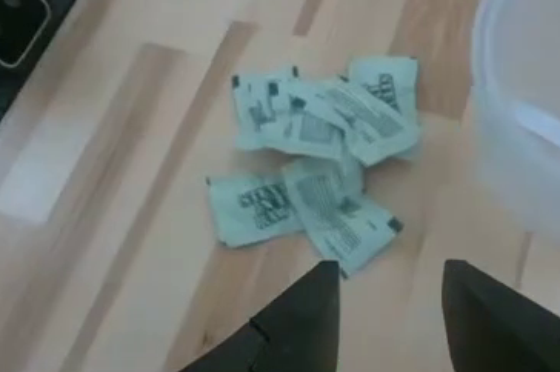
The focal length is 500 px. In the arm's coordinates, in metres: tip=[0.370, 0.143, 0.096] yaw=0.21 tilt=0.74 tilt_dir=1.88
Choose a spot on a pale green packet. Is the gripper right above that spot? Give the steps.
Pale green packet: pixel (253, 211)
Going straight down, the gripper lands at: (393, 330)
Offset right in the image ≈ -0.063 m
Offset up in the image ≈ 0.053 m
Image right, in the arm's axes = (cos(yaw), sin(yaw)) = (cos(0.21), sin(0.21)) = (0.978, 0.208)
Image up, in the arm's axes = (-sin(yaw), cos(yaw)) = (-0.208, 0.978)
Move = offset right * image right + offset up * image up = -0.063 * (0.978, 0.208) + 0.053 * (-0.208, 0.978) = (-0.073, 0.039) m
Goal = tip + move = (0.370, 0.143) + (-0.073, 0.039) = (0.297, 0.182) m
Distance to move = sqrt((-0.073)^2 + 0.039^2) = 0.083 m
Lined up (within 0.02 m)? 0.083 >= 0.02, so no
